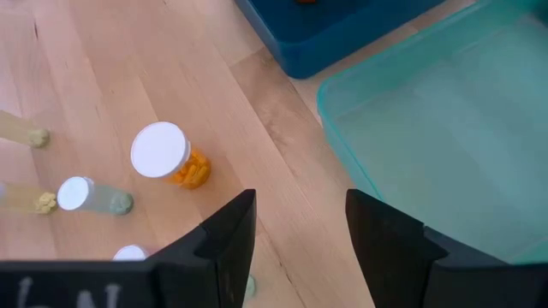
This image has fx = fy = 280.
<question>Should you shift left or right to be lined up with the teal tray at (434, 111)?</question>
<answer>right</answer>
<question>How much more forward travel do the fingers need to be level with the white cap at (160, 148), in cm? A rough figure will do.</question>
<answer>Still 9 cm.</answer>
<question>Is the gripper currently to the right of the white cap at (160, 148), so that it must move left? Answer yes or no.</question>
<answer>Yes.</answer>
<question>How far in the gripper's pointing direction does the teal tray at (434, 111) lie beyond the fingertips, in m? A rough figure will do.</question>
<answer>0.15 m from the fingertips.</answer>
